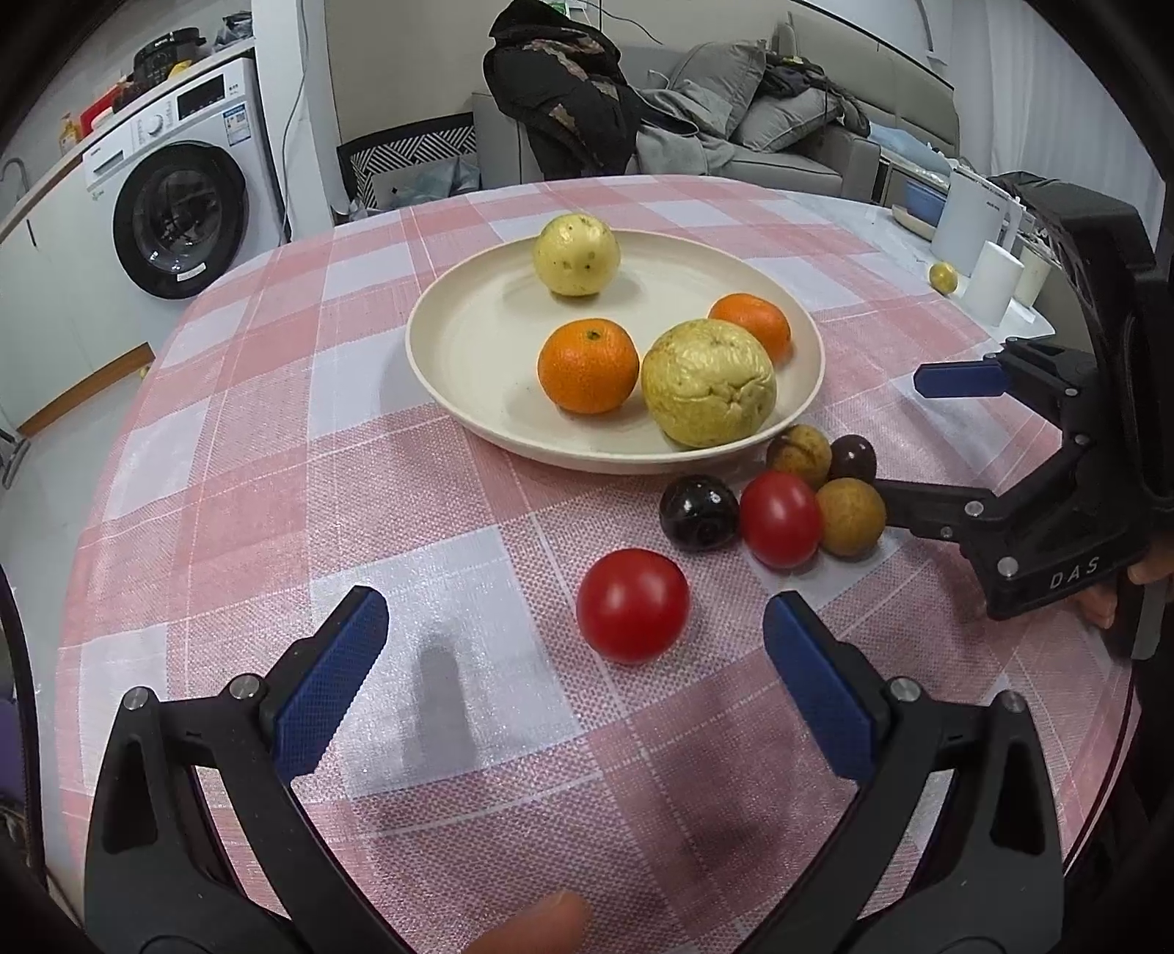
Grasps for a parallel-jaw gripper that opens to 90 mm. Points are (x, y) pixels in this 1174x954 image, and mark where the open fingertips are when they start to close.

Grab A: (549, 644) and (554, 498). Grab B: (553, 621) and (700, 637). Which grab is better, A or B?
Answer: B

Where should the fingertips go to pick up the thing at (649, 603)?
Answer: [[542, 597], [714, 643]]

